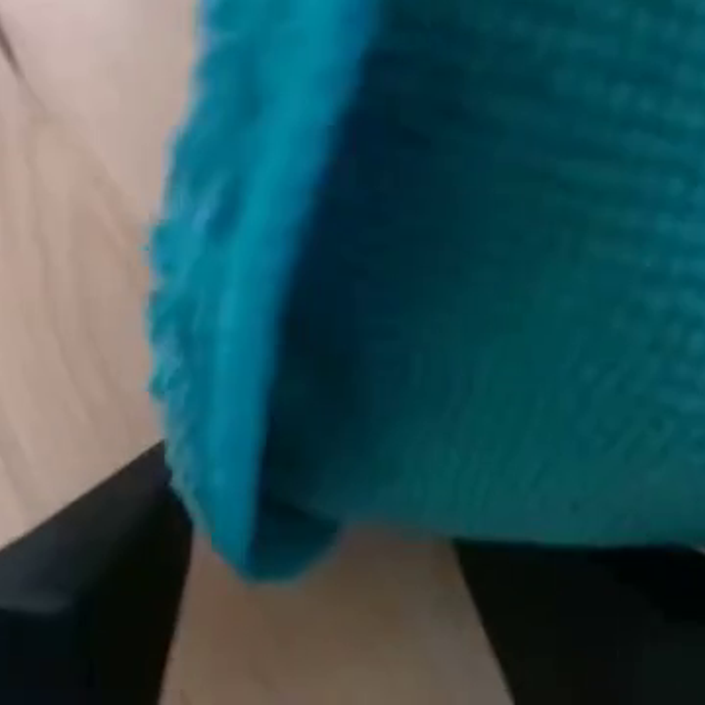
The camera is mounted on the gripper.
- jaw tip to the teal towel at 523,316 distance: 2.1 inches
